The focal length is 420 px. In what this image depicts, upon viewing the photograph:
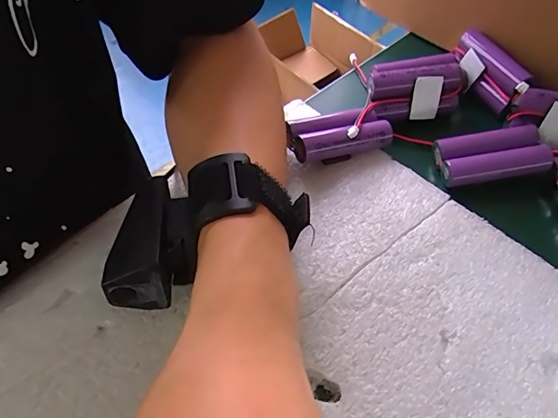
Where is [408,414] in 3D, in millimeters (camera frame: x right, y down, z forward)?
(60, 95, 190)

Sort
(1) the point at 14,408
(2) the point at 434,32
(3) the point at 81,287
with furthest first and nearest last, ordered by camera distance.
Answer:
1. (2) the point at 434,32
2. (3) the point at 81,287
3. (1) the point at 14,408

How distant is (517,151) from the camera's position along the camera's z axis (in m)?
0.269

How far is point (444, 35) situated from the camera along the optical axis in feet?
1.167

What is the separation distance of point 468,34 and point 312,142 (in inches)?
6.49

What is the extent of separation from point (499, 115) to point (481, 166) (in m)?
0.064

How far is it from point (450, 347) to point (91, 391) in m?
0.174

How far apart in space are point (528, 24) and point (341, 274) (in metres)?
0.254

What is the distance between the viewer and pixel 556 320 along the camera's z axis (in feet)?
0.695

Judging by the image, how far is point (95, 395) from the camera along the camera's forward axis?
19.6 cm

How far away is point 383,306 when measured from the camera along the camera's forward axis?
219 millimetres

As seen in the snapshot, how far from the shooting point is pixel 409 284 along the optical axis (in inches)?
8.89

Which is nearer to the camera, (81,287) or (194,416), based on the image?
(194,416)

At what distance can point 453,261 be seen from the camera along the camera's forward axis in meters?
0.233

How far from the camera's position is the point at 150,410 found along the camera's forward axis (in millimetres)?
133

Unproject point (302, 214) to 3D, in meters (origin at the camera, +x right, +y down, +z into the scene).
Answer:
(0.012, 0.003, 0.205)

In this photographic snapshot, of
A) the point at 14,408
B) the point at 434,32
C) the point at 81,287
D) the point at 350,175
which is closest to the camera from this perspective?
the point at 14,408

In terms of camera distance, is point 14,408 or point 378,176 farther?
point 378,176

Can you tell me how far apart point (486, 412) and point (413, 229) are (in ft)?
0.329

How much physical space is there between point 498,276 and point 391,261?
0.058 metres

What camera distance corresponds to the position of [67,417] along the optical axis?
18.9cm

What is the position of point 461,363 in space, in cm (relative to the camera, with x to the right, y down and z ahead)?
(8.9, 7.6, 20.0)

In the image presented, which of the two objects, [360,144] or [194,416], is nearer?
[194,416]
